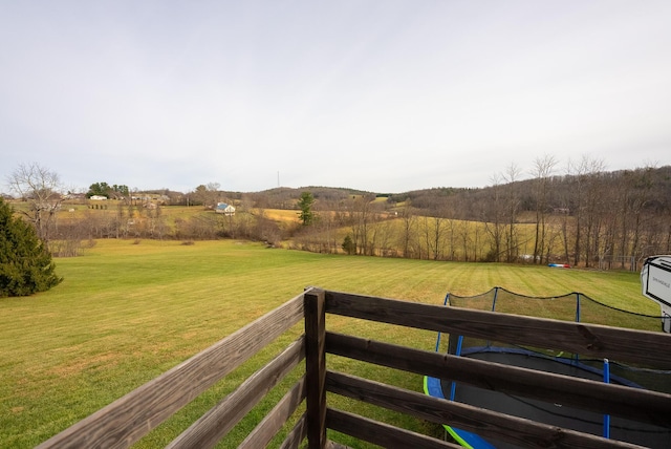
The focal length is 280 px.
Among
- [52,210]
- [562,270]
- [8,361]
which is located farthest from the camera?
[52,210]

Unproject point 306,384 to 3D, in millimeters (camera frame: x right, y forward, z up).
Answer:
(-219, 2135, -1213)

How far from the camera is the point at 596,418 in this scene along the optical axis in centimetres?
345

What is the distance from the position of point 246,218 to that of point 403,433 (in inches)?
2435

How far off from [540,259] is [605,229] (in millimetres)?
6088

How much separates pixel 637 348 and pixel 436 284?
17002 millimetres

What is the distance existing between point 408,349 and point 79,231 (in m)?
56.8

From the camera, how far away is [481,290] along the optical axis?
1600cm

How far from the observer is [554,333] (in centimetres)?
154

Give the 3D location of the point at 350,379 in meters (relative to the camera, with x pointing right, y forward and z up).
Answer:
(0.12, 2.15, -1.18)

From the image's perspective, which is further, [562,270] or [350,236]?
[350,236]

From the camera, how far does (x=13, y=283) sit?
1387 cm

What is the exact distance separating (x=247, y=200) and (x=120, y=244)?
27540mm

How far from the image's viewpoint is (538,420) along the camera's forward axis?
3545mm

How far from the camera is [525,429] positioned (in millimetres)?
1623

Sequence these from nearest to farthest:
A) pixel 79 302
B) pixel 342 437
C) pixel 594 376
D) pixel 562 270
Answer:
pixel 342 437
pixel 594 376
pixel 79 302
pixel 562 270

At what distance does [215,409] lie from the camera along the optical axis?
1.37 metres

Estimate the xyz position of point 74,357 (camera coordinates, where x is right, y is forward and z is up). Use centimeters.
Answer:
(-577, 623, -294)

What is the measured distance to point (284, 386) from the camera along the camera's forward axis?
485 cm

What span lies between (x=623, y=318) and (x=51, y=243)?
49656 mm

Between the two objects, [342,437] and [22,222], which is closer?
[342,437]

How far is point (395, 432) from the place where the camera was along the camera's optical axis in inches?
78.8

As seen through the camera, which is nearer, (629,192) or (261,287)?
(261,287)
